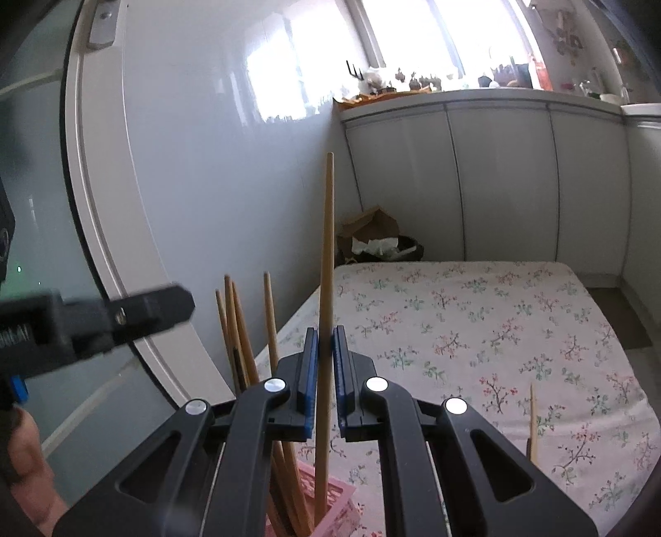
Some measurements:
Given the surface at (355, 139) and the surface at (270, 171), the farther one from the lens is the surface at (355, 139).
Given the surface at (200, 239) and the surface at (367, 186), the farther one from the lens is the surface at (367, 186).
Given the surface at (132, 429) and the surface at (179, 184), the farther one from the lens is the surface at (179, 184).
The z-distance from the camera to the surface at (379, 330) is 15.4in.
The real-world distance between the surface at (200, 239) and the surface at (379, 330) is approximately 13.6in.
